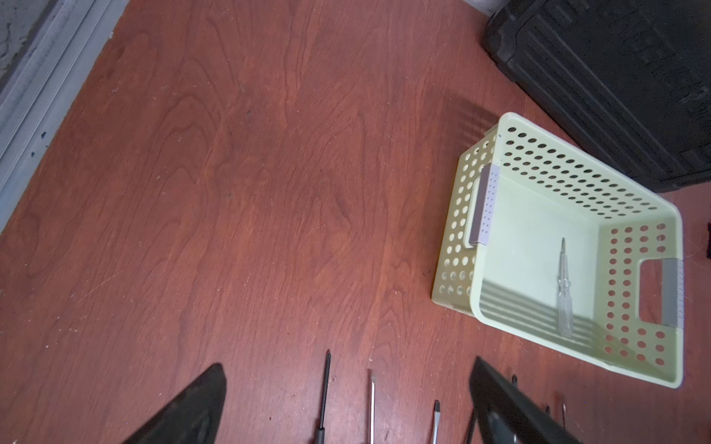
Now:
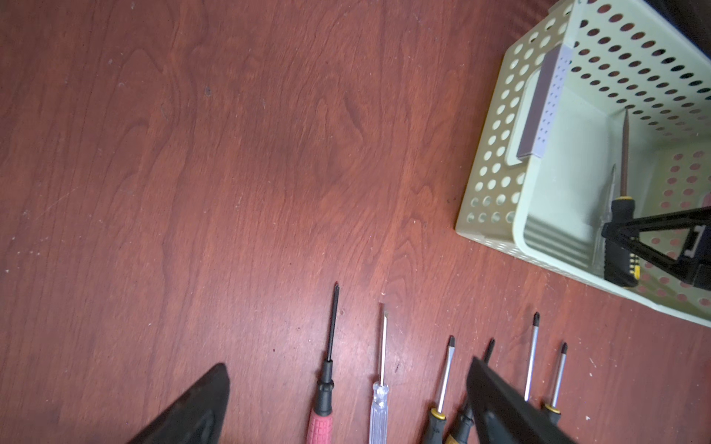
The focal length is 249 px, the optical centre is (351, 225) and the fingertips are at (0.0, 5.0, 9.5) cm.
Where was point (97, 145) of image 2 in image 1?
[138, 239]
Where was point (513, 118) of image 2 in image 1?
[467, 209]
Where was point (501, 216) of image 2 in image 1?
[463, 290]
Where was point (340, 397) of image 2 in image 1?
out of view
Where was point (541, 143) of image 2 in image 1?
[484, 234]
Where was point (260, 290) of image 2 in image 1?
[260, 359]
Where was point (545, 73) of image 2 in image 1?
[483, 181]
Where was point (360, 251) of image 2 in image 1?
[349, 320]
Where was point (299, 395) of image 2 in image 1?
out of view
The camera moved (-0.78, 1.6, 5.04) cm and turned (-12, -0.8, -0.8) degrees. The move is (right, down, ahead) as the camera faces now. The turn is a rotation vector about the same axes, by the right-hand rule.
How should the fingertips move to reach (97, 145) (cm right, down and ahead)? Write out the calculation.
In image 1: (138, 239)
Lens distortion: small
Without the rotation = (138, 239) rotated by (12, 0.8, 0.8) degrees = (142, 184)
Shift in x = 142 − 97 = 45 px
Pixels from centre = 142 − 351 = -209 px
Depth = (focal length × move right − pixels from centre × move ahead) ÷ shift = (249 × (-0.78) − (-209) × 5.04) ÷ 45 = (-194.22 − (-1053.36)) ÷ 45 = 859.14 ÷ 45 = 19.1 cm
Right of the camera ≈ -19.5 cm
Down from the camera ≈ -5.7 cm
From the fingertips = (right, down, depth) − fingertips = (-19.5, -5.7, 19.1) − (0.0, 5.0, 9.5) = (-19.5, -10.7, 9.6) cm
Between the fingers? no
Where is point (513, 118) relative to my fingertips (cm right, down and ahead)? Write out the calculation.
In image 1: (467, 209)
Lens distortion: small, but non-square pixels can throw off triangulation
Estimated depth ≈ 21.9 cm
Right of the camera ≈ 14.3 cm
Down from the camera ≈ -8.9 cm
From the fingertips = (right, down, depth) − fingertips = (14.3, -8.9, 21.9) − (0.0, 5.0, 9.5) = (14.3, -13.9, 12.4) cm
Between the fingers? no
